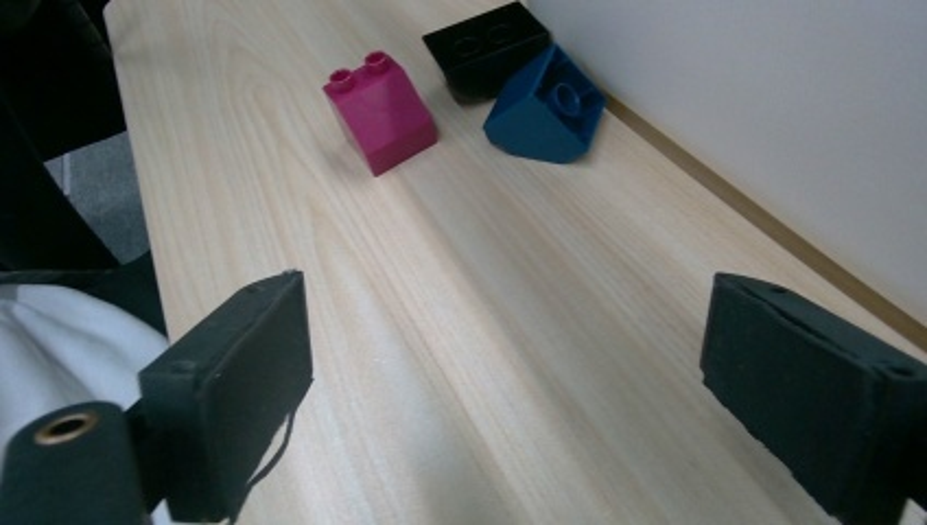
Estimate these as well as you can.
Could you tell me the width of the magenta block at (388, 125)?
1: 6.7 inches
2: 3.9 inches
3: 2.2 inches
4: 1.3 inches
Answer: 4
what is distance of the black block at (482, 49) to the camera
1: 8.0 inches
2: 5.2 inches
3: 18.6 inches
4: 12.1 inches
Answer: 1
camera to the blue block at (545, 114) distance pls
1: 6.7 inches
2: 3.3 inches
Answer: 1
